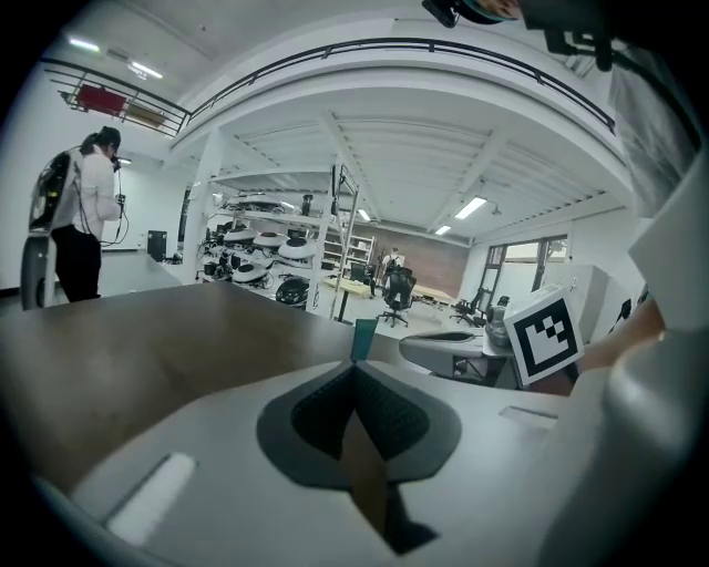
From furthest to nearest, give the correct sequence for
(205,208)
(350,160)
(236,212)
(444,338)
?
1. (350,160)
2. (205,208)
3. (236,212)
4. (444,338)

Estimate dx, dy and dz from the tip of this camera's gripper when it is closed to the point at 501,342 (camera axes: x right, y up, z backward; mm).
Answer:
(129, -4, -11)

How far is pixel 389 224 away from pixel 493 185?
2.897 meters

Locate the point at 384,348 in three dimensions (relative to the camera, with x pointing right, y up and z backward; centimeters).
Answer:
(7.6, -16.2, -38.2)

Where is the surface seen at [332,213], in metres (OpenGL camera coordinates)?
(-0.149, 0.493, -1.165)

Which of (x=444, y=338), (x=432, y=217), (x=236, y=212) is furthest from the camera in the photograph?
(x=432, y=217)

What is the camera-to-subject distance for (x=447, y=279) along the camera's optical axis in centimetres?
450.8

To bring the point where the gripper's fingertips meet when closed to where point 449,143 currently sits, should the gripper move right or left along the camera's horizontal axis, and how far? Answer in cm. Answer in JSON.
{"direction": "right", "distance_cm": 117.8}

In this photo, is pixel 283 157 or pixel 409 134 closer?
pixel 409 134

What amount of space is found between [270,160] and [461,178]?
3703 millimetres

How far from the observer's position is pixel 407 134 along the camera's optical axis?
1.636 m

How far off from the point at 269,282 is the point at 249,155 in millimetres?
2647

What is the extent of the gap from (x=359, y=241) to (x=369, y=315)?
7.870ft

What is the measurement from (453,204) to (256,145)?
4.067 meters

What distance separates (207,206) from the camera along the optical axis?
1.705 meters

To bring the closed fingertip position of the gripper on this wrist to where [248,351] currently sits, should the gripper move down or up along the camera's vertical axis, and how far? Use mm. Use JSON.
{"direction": "down", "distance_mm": 74}

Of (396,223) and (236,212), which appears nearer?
(236,212)

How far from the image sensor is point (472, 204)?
2.325m

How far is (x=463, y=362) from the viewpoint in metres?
0.138

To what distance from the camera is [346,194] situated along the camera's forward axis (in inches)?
64.25

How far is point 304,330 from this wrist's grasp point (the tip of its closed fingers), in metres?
0.315

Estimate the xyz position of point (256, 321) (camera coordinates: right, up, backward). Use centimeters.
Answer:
(-23.5, -10.0, -36.9)

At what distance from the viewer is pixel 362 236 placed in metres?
5.043

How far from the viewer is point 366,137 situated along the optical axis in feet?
6.217

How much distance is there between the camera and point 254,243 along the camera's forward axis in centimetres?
150.2

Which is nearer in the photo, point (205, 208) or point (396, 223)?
point (205, 208)

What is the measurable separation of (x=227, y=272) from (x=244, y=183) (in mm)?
1120
